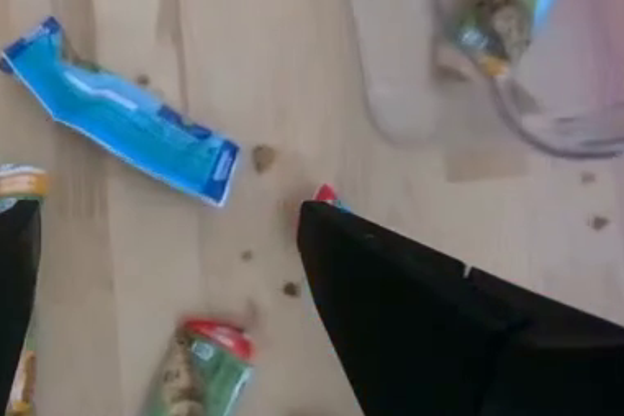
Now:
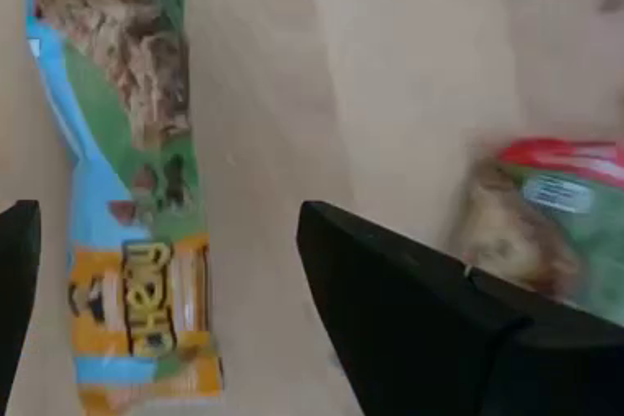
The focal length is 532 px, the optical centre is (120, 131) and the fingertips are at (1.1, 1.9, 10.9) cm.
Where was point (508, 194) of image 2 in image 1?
[185, 347]
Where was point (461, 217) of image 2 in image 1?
[165, 356]
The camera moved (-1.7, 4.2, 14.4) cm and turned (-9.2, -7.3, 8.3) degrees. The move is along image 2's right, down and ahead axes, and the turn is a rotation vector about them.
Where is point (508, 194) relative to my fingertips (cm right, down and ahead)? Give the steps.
Match in image 1: (185, 347)
Lens distortion: small
With the camera's turn undone = (185, 347) rotated by (9.2, 7.3, -8.3) degrees = (274, 241)
Disparity in x = 274 - 508 = -234 px
Pixels from centre = 274 - 120 = 154 px
Depth = (focal length * move right - pixels from centre * move ahead) / disparity = (532 * (-1.7) - 154 * 14.4) / (-234) = (-904.4 - 2217.6) / (-234) = -3122 / (-234) = 13.3 cm
Right of the camera ~ 9.9 cm
Down from the camera ~ 1.6 cm
Offset = (right, down, depth) - fingertips = (9.9, 1.6, 13.3) - (1.1, 1.9, 10.9) = (8.8, -0.3, 2.4) cm
Between the fingers? no
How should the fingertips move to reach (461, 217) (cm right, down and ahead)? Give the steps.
Match in image 1: (165, 356)
Lens distortion: small
With the camera's turn undone = (165, 356) rotated by (9.2, 7.3, -8.3) degrees = (255, 252)
Disparity in x = 255 - 461 = -206 px
Pixels from centre = 255 - 120 = 135 px
Depth = (focal length * move right - pixels from centre * move ahead) / disparity = (532 * (-1.7) - 135 * 14.4) / (-206) = (-904.4 - 1944) / (-206) = -2848.4 / (-206) = 13.8 cm
Right of the camera ~ 9.0 cm
Down from the camera ~ 2.3 cm
Offset = (right, down, depth) - fingertips = (9.0, 2.3, 13.8) - (1.1, 1.9, 10.9) = (7.9, 0.4, 2.9) cm
Between the fingers? no
